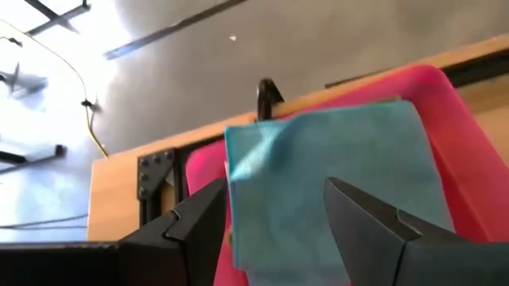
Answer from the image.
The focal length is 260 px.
need to line the fingers up with the blue towel at (350, 151), which way, left or right?
A. right B. left
A
How far off is the blue towel at (350, 151) from whoever took this picture?
A. 5.9 cm B. 3.0 cm C. 11.6 cm D. 22.6 cm
D
